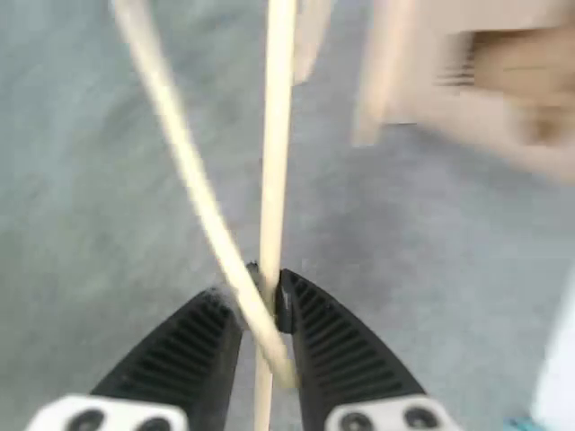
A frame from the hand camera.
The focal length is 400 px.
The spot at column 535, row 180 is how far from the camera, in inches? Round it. 13 inches
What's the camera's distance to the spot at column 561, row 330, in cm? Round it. 41 centimetres
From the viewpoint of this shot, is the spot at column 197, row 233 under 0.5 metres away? yes
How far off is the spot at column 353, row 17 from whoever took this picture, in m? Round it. 0.23 metres
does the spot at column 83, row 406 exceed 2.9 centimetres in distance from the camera yes
